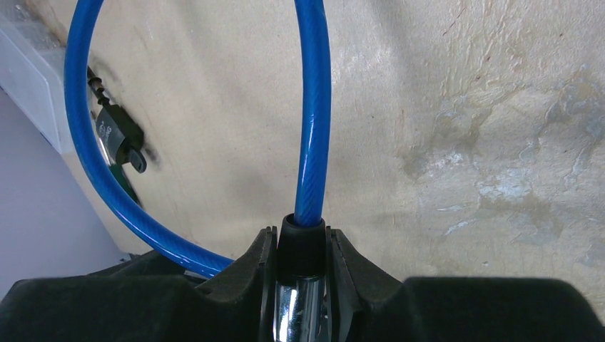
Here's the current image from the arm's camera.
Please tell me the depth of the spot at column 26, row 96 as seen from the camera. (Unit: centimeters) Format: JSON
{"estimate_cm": 39.8}
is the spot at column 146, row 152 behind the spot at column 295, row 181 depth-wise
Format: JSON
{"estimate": true}
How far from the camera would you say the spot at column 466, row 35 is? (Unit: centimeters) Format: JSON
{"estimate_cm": 13.9}
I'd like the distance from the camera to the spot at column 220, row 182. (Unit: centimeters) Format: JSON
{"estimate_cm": 30.7}
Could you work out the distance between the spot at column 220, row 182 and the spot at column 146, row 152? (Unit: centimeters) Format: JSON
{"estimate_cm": 13.0}
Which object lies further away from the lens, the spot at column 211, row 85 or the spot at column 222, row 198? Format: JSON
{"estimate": "spot at column 222, row 198"}
